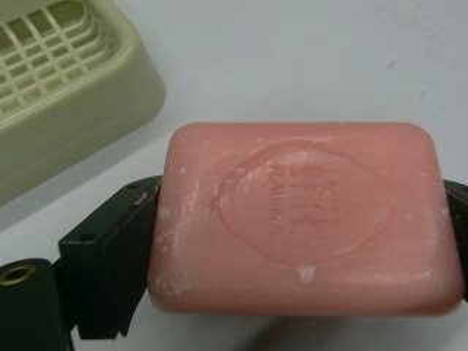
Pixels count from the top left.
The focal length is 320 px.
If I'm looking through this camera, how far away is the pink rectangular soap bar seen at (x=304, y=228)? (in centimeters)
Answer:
7.1 centimeters
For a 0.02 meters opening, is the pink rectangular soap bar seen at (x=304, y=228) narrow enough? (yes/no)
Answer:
no
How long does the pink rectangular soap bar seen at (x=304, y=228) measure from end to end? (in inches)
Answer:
2.7 inches
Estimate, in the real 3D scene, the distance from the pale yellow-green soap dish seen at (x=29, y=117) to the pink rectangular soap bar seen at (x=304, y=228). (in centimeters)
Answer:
10.9 centimeters
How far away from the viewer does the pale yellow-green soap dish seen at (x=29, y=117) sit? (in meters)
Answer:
0.114 meters
